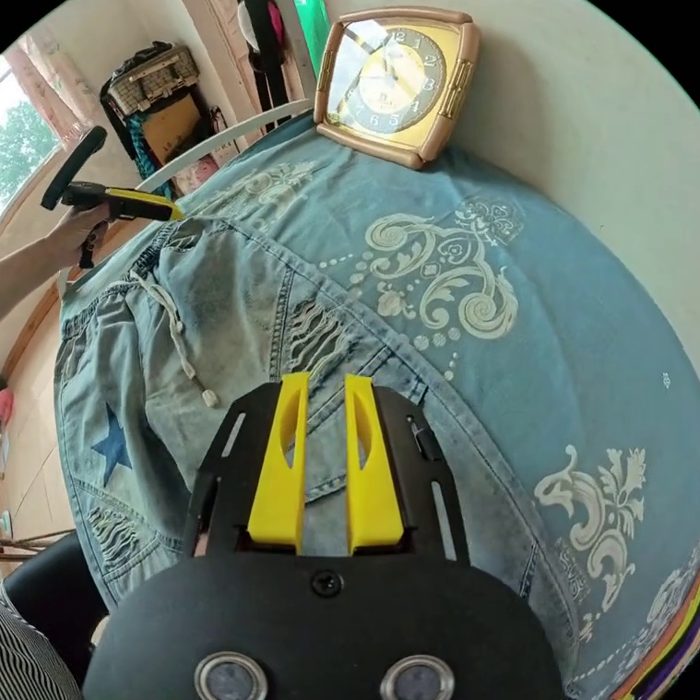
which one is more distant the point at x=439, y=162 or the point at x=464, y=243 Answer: the point at x=439, y=162
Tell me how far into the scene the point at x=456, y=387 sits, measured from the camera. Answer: ~23.4 centimetres
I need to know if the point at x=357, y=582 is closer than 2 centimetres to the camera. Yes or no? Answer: no
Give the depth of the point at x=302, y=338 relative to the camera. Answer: ~26.8 centimetres
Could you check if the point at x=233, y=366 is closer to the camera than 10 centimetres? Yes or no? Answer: no
